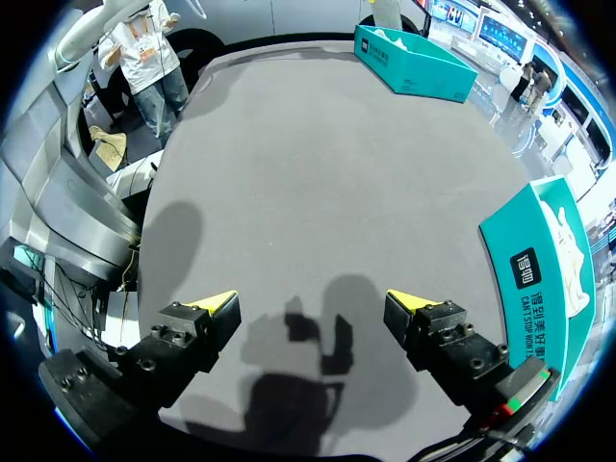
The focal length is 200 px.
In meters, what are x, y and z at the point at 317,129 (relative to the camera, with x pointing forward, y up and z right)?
(0.376, 0.183, 0.009)

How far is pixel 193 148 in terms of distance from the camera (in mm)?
372

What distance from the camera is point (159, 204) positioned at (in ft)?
1.026

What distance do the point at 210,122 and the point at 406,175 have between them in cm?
45.0

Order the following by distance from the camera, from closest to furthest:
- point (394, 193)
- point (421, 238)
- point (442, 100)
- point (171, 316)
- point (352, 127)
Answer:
point (171, 316), point (421, 238), point (394, 193), point (352, 127), point (442, 100)

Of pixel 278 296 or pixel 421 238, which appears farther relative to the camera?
pixel 421 238

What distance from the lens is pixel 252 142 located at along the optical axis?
0.365 m

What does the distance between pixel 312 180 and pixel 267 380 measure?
0.300 m

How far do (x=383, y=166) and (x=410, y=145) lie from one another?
94mm

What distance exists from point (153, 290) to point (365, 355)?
1.082 ft

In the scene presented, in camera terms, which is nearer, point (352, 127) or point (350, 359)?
point (350, 359)

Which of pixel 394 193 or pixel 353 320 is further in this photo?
pixel 394 193

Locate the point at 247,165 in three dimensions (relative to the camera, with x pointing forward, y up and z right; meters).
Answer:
(0.340, 0.101, -0.114)

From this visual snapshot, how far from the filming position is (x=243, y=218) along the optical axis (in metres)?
0.295

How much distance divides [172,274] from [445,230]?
435 mm

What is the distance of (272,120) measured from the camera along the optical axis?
15.52 inches

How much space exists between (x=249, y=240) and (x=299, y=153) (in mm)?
175

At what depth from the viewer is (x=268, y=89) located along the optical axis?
0.462 m

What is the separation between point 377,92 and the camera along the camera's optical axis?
449 mm

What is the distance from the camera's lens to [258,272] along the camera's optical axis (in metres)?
0.259

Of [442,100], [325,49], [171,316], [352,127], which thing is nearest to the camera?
[171,316]

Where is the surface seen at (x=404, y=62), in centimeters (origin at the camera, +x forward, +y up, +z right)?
(35.7, 40.4, 23.3)

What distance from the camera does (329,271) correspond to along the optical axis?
0.847ft
